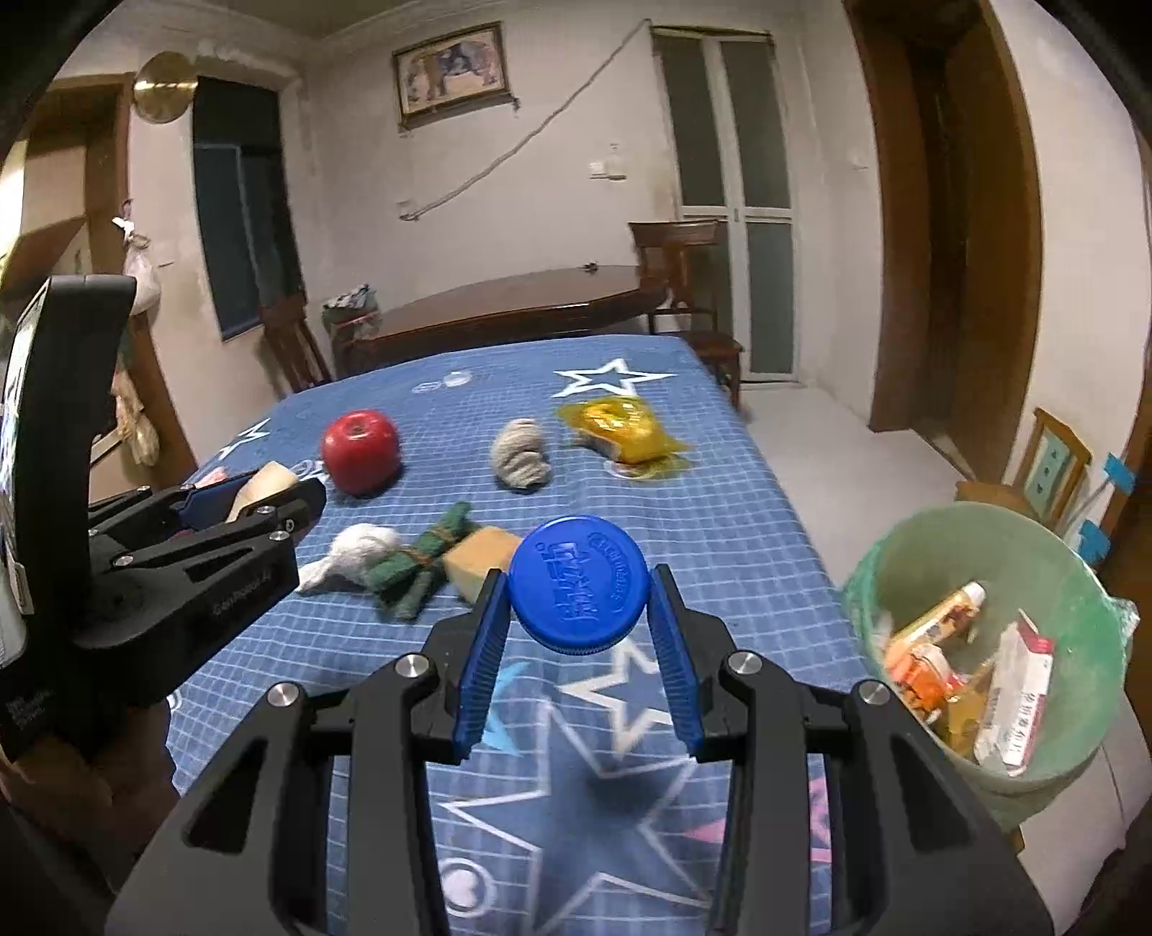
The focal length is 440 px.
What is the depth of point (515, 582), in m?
0.112
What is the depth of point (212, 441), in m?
1.180
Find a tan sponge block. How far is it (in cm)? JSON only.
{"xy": [489, 547], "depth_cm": 24.3}
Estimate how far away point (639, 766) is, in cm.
15.4
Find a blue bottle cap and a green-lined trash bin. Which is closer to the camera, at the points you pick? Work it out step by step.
Blue bottle cap: pixel (577, 577), depth ≈ 11.2 cm
Green-lined trash bin: pixel (945, 547), depth ≈ 26.2 cm
Depths: 11.2 < 26.2
Closer to the camera: blue bottle cap
